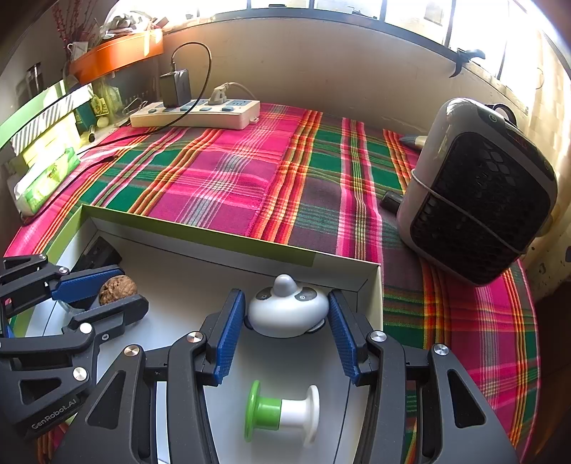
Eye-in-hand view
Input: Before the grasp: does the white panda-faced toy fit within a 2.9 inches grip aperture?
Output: Yes
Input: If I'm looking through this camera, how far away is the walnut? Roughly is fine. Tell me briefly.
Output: Looks like 4 inches.
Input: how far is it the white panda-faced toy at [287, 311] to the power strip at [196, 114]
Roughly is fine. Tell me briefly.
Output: Around 12 inches.
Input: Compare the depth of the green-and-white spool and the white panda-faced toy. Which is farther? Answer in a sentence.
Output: The white panda-faced toy is more distant.
